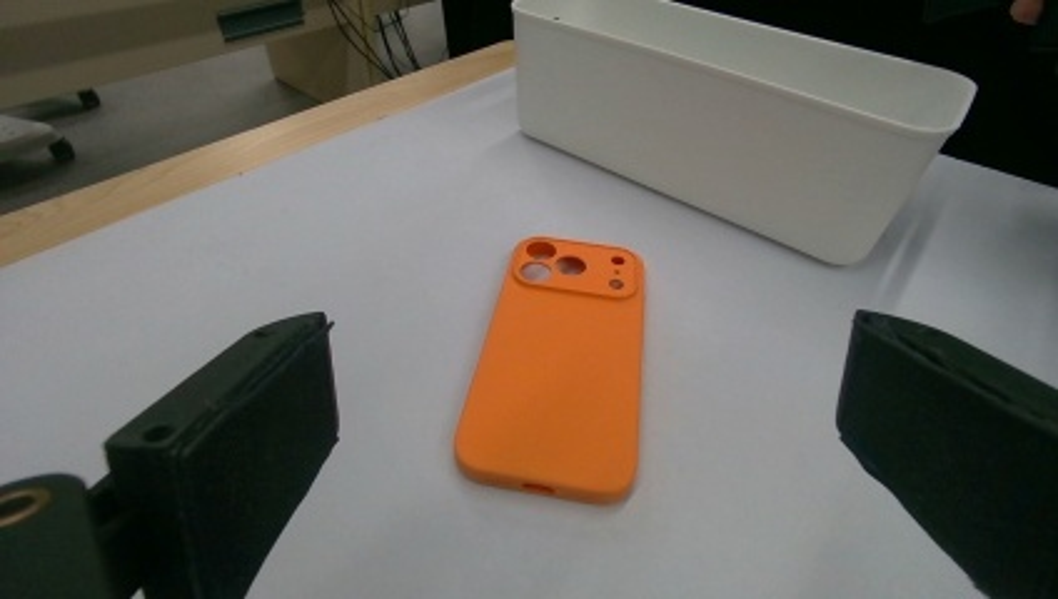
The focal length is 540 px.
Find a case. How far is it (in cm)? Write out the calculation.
Position in the image: (557, 373)
Endpoints: (481, 356), (639, 379)
Apparent size = √((639 − 481)² + (379 − 356)²) = 160 px
Real size ≈ 7.3 cm
Depth = focal length × real size ÷ apparent size = 540 × 7.3 ÷ 160 = 24.6 cm
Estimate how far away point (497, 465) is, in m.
0.213
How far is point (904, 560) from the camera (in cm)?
20.2
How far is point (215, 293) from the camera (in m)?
0.291
